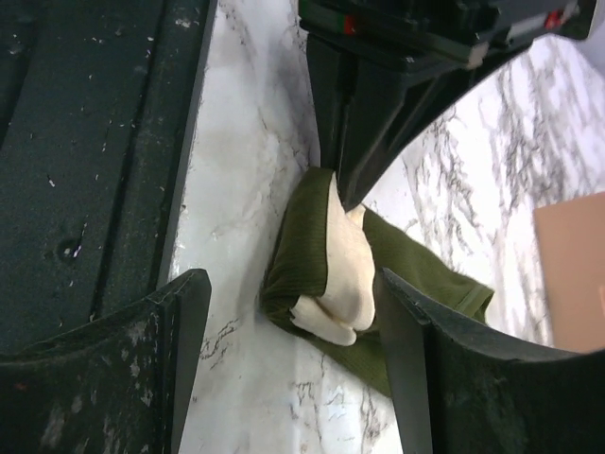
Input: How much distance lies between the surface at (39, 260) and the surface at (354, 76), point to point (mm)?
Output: 137
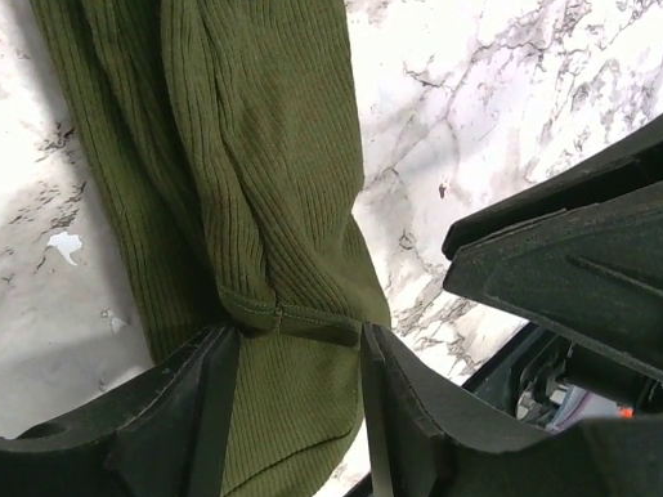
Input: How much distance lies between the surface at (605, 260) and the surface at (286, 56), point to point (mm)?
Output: 107
